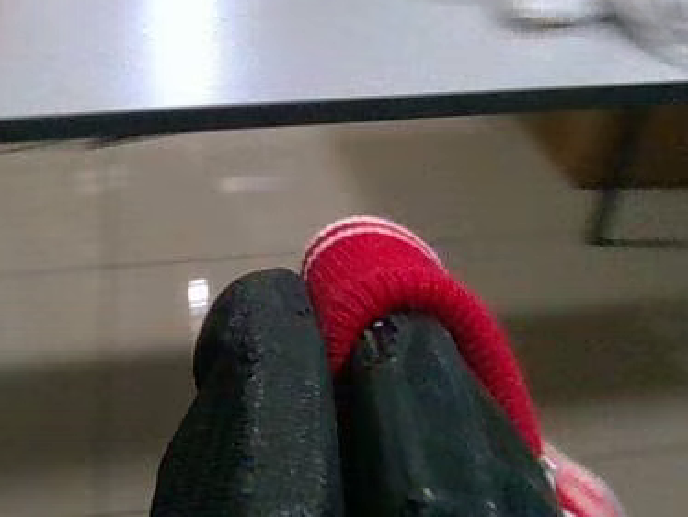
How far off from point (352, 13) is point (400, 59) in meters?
0.09

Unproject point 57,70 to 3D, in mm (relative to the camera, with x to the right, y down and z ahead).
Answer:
(-170, -111, 431)

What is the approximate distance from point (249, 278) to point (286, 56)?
0.41 m

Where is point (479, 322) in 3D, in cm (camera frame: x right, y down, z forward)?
(1.4, 0.7, 8.2)

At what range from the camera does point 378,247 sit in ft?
0.28

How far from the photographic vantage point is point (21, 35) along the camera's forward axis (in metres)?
0.47

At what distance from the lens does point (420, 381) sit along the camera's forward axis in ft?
0.23

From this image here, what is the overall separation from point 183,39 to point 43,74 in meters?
0.10

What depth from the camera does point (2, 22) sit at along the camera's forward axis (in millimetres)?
488

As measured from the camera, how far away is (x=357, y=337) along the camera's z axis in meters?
0.08

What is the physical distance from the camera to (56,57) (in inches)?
17.53

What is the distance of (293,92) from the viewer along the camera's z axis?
16.69 inches

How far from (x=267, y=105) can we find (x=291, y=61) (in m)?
0.06

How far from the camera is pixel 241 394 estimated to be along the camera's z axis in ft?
0.21

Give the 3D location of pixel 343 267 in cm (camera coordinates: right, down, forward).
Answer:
(0.0, 0.1, 8.2)

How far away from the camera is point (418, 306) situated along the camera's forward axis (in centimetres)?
7.9

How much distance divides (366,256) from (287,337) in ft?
0.05
